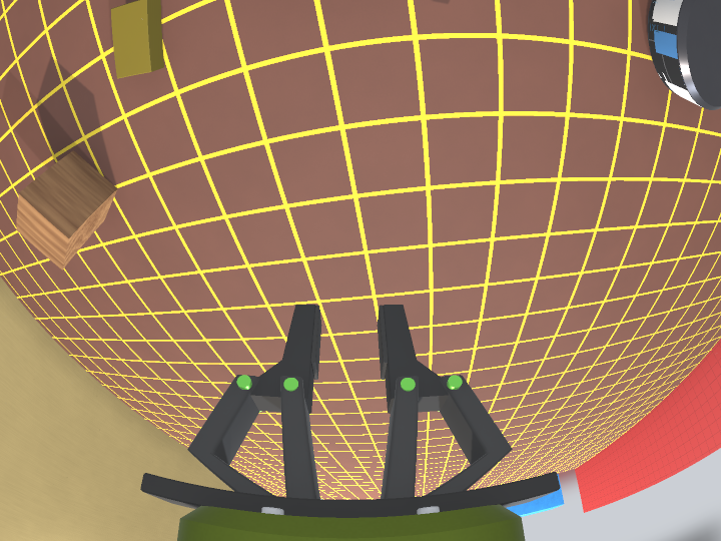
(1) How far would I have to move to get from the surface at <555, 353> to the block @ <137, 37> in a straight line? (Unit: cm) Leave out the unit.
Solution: 45.7
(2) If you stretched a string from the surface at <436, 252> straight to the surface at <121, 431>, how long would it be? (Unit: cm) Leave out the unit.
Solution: 64.9
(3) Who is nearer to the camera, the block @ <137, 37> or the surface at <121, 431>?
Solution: block @ <137, 37>
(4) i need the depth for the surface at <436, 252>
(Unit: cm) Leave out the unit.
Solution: 23.2
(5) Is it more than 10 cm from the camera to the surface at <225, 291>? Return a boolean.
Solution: true
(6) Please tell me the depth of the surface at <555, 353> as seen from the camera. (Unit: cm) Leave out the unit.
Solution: 32.4
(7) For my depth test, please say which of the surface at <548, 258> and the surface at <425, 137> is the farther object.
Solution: surface at <548, 258>
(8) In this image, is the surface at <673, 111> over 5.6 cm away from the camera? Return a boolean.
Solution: true
